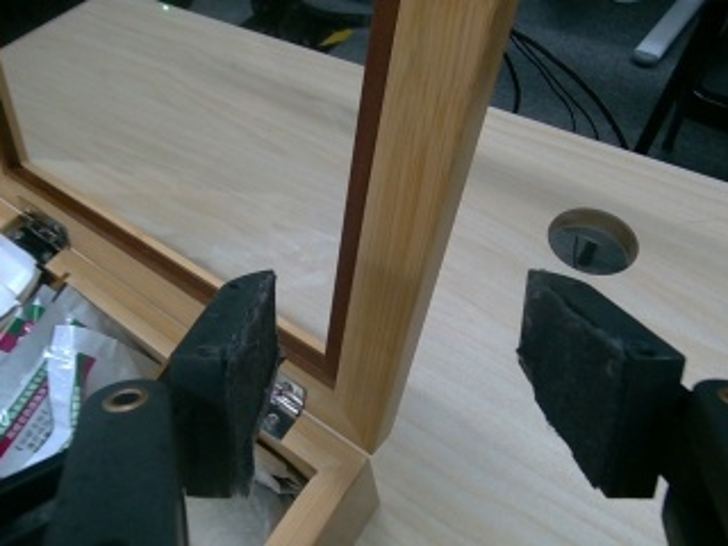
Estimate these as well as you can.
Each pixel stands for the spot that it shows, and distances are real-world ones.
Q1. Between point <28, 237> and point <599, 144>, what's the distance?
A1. 342 millimeters

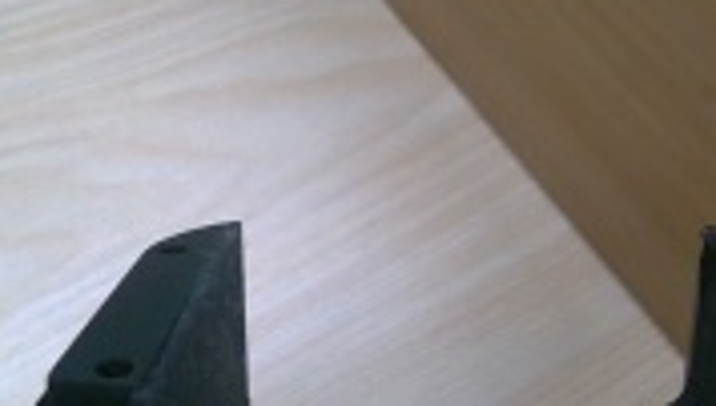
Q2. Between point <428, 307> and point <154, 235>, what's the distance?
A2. 55 millimeters

